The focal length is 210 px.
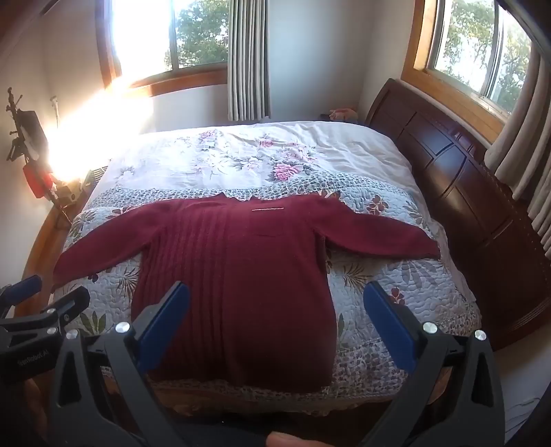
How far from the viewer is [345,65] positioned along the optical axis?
1487 millimetres

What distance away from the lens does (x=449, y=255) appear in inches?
26.90

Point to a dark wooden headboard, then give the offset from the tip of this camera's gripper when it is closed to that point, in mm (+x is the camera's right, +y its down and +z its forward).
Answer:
(448, 165), offset (867, -339, 650)

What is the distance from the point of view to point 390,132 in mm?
1210

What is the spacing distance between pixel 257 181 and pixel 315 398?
0.875 metres

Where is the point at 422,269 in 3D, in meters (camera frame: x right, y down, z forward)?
(0.405, 0.124, 0.478)

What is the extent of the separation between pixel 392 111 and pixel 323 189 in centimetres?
109.8

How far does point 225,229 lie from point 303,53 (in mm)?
1789

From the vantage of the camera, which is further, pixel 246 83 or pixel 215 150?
pixel 246 83

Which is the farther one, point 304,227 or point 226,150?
point 226,150

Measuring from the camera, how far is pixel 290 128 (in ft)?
4.143

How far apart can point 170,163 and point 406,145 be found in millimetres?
1433

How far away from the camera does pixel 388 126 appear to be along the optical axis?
4.017 feet

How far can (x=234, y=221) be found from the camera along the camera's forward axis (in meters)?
0.509

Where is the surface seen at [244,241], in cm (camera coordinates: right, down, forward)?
(-7.4, 3.8, 46.8)

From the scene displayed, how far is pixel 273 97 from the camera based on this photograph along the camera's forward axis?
169.6cm

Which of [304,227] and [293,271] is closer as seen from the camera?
[293,271]

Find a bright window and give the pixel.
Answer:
(155, 38)

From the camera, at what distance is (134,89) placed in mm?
1398
